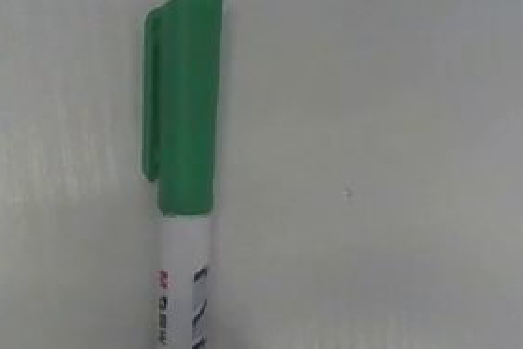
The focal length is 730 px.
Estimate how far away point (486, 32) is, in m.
0.155
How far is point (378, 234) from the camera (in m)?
0.158
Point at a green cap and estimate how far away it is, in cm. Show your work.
Pixel: (182, 30)
Edges: (144, 100), (215, 104)
Apparent span = √((215 - 144)² + (104 - 100)²) = 71 px
Physical span ≈ 1.4 cm
Distance = focal length · physical span / apparent span = 730 · 1.4 / 71 = 14.4 cm
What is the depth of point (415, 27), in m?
0.152
